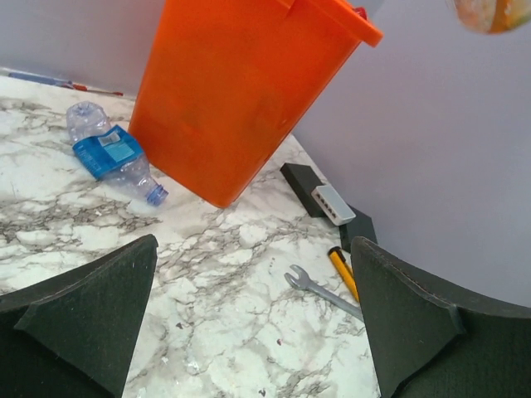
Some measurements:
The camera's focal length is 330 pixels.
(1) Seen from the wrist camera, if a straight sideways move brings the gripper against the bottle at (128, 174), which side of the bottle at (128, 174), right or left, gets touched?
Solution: right
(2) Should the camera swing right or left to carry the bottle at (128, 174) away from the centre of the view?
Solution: right
